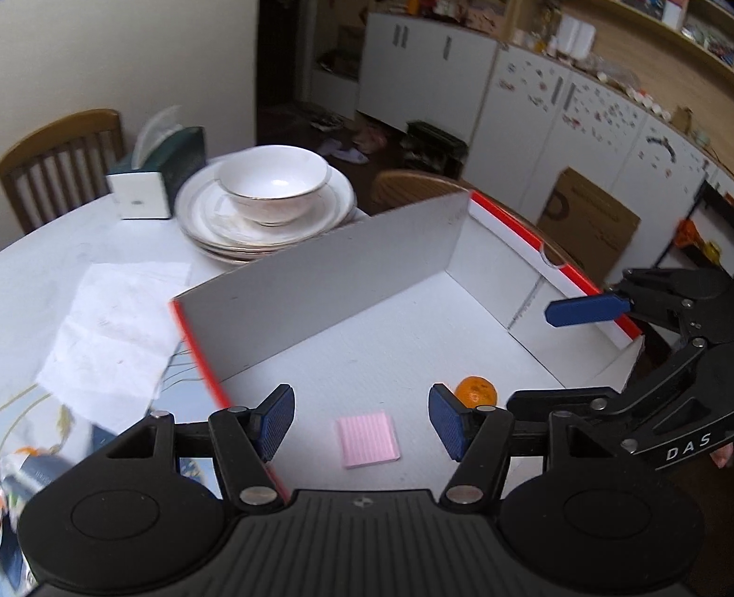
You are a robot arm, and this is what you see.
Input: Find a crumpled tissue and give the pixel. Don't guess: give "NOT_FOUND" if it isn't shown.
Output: (117, 333)
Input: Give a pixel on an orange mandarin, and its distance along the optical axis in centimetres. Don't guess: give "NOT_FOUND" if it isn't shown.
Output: (476, 392), 25.9 centimeters
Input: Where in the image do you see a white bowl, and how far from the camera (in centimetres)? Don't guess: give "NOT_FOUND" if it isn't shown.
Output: (274, 183), 36.3 centimeters
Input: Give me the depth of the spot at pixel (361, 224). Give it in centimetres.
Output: The camera depth at the spot at pixel (361, 224) is 25.6 centimeters.
